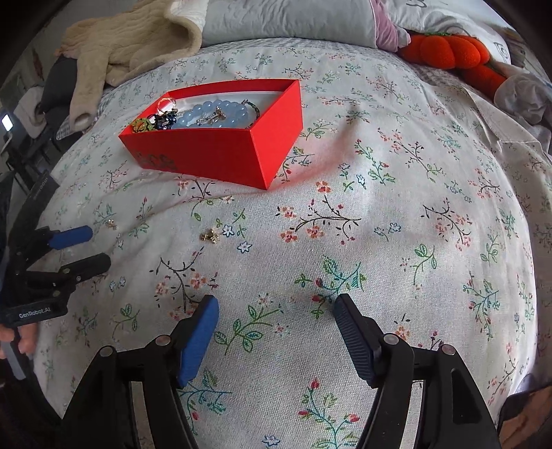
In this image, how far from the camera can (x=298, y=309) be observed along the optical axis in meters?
0.123

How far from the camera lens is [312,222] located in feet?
0.492

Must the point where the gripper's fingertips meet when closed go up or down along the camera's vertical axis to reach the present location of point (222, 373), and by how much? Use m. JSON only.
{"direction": "down", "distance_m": 0.038}

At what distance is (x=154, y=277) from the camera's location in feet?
0.449

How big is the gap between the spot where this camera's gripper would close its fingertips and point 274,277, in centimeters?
1.6

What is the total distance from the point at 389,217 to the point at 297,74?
1.082 feet

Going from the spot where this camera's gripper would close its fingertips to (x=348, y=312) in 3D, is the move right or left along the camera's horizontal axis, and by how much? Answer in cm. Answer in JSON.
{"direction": "right", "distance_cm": 3.4}

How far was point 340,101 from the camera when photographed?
0.228 metres

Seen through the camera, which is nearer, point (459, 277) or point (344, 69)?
point (459, 277)

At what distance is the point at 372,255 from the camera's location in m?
0.132

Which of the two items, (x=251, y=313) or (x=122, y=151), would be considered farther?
(x=122, y=151)

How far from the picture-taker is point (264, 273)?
0.443 feet

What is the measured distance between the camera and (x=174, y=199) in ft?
0.564

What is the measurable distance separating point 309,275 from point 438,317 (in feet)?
0.318

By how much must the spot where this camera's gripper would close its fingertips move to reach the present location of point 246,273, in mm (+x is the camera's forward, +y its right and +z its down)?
(7, -21, -17)

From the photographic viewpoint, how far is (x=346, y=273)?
0.425 ft

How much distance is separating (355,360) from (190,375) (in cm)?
7.0

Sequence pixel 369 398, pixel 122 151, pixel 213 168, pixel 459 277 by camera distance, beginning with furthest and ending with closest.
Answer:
pixel 122 151 → pixel 213 168 → pixel 459 277 → pixel 369 398

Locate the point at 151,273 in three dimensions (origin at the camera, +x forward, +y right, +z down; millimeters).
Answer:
(138, -94, 23)

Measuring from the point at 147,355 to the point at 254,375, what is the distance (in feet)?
0.204

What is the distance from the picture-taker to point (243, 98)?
0.171 m

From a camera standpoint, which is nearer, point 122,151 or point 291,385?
point 291,385

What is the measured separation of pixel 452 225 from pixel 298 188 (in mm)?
134

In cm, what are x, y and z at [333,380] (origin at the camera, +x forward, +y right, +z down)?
(9.8, 3.1, 7.6)

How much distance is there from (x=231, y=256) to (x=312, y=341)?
7.6 centimetres

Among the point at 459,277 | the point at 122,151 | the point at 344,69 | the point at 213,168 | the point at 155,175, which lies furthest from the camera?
the point at 344,69

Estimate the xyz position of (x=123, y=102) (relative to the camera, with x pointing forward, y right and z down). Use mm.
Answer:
(403, -458, -420)
